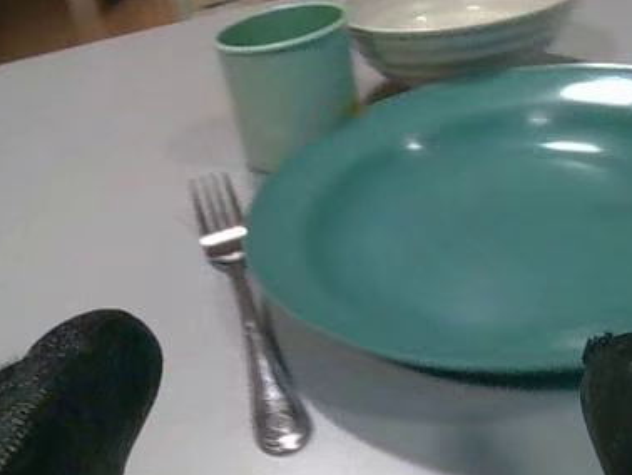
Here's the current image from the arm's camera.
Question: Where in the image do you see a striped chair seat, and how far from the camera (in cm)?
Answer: not in the image

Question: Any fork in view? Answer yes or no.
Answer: yes

